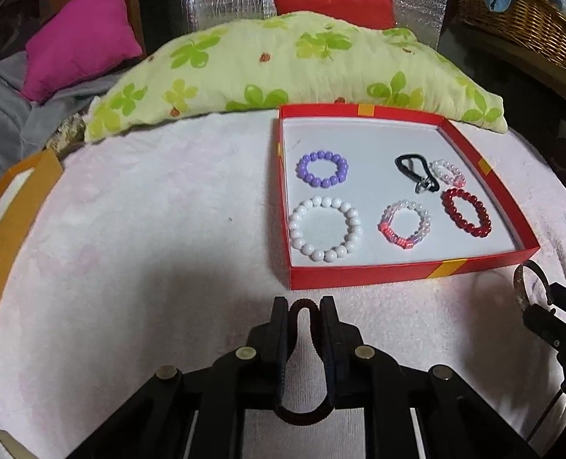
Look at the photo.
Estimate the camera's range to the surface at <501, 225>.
roughly 21.3 centimeters
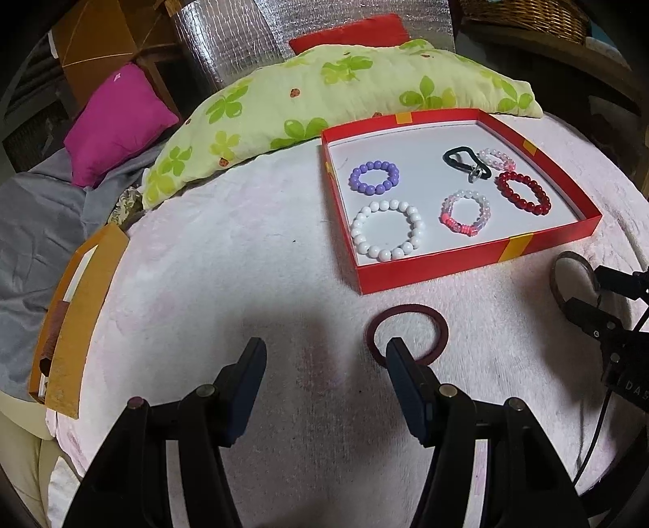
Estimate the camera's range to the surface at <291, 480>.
roughly 11.7 centimeters
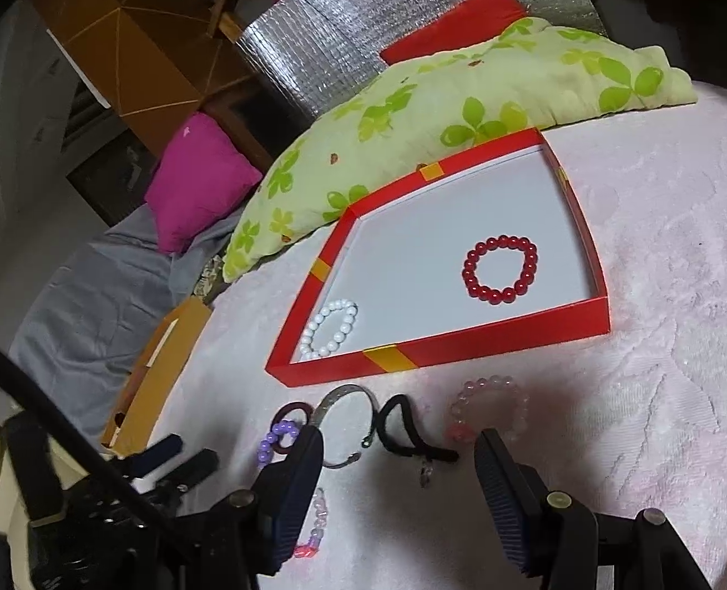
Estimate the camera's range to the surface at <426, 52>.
roughly 73.2 centimeters
